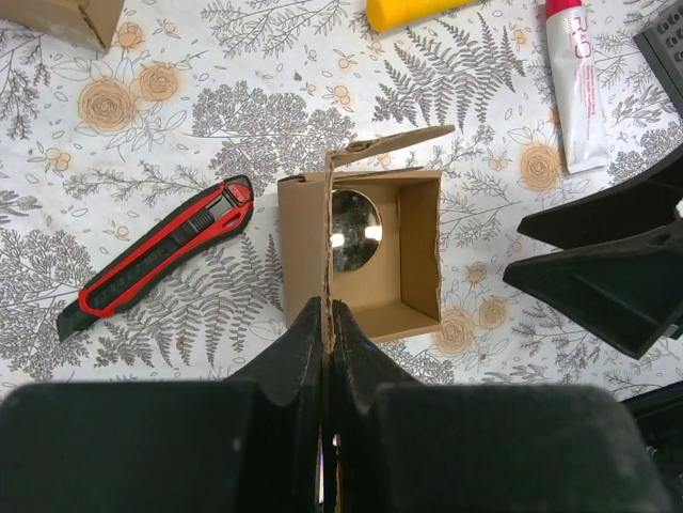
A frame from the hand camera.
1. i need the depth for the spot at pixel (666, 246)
approx. 196 mm
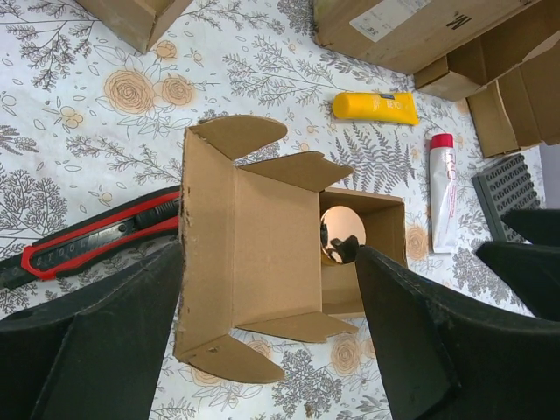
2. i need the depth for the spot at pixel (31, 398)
approx. 60 mm
